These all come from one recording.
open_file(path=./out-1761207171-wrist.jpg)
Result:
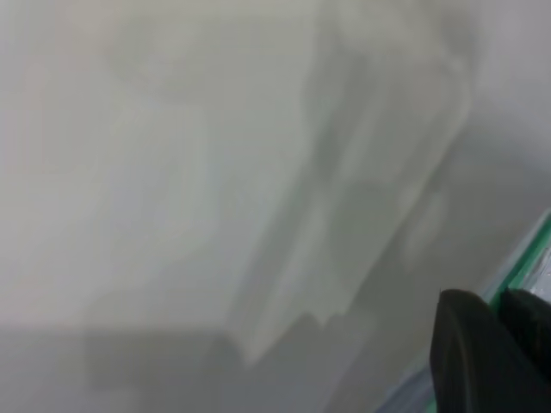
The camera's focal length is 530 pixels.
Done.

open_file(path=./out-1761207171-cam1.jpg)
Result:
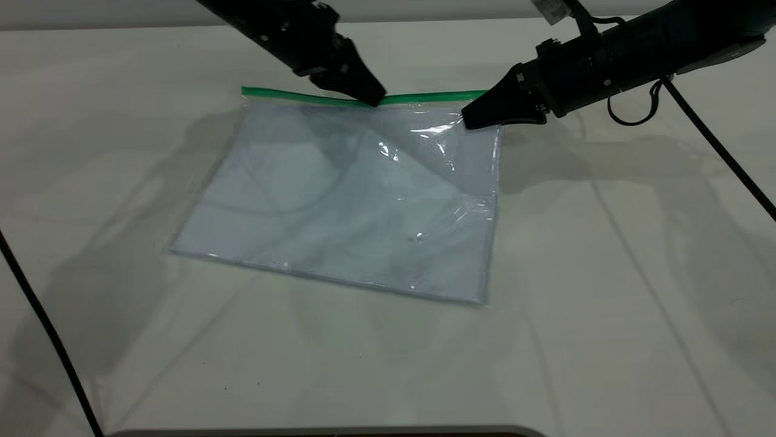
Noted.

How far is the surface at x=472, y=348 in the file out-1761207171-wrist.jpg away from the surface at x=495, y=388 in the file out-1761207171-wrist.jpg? Around 0.016 metres
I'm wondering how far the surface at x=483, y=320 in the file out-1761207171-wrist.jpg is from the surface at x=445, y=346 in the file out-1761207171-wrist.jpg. Around 0.020 metres
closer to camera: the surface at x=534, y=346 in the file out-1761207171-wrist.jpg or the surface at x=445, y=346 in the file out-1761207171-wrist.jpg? The surface at x=534, y=346 in the file out-1761207171-wrist.jpg
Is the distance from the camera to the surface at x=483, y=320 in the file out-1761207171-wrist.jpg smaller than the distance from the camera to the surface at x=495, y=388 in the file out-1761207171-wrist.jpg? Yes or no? No
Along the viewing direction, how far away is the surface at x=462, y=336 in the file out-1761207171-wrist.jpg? Around 0.109 metres
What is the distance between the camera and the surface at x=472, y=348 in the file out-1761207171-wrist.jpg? Around 0.101 metres
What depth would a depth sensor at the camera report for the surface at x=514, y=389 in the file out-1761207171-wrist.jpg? Around 0.084 metres
